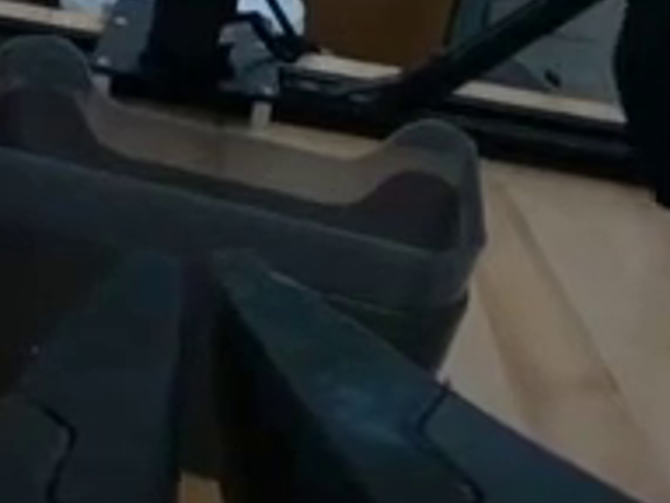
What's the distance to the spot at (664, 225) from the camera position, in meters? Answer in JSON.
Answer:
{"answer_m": 0.749}
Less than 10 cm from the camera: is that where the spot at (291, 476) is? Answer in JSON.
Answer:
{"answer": true}
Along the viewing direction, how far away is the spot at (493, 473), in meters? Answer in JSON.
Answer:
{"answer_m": 0.070}
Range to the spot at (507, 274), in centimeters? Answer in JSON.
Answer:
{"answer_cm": 62.6}
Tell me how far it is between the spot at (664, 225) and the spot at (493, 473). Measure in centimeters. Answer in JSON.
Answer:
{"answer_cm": 70.6}
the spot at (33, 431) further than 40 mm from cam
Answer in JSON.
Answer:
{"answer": true}
